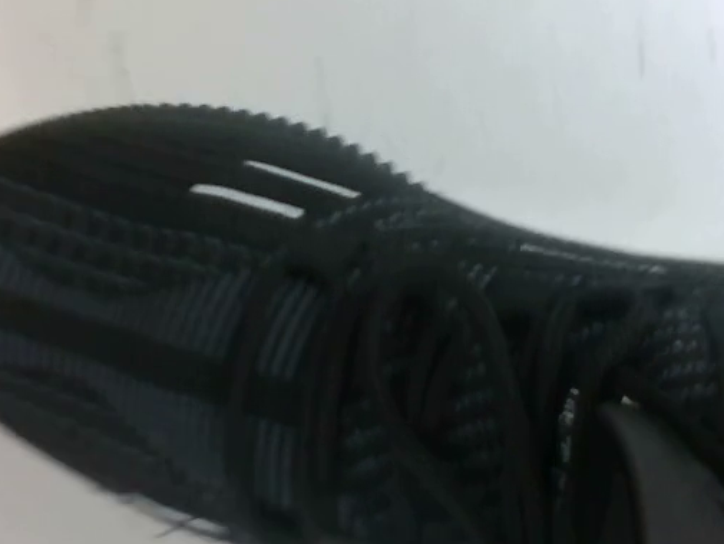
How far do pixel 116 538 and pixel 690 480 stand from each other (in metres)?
0.248

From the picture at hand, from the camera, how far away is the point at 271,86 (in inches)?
12.09

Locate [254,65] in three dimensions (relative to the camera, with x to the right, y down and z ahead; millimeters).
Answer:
(-38, -73, 307)

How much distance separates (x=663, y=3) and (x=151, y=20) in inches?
7.10

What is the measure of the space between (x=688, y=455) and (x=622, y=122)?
9.29 inches

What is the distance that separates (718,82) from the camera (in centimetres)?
32.1

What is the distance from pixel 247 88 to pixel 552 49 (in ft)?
0.357

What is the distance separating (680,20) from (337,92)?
0.126 metres

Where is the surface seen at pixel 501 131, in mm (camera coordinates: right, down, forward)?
(49, -50, 312)

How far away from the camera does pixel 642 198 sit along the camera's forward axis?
0.321 m

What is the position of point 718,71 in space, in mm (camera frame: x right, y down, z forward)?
(128, -72, 321)

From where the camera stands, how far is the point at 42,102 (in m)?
0.303

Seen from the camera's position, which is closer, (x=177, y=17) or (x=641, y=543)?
(x=641, y=543)

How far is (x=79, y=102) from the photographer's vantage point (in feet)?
0.996

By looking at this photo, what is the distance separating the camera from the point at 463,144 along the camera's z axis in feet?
1.031

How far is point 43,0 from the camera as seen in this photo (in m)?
0.307

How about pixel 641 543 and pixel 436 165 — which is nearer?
pixel 641 543

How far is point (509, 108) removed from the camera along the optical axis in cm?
31.2

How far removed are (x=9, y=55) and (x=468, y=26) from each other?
162 mm

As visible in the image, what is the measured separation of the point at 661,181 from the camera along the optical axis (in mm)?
321
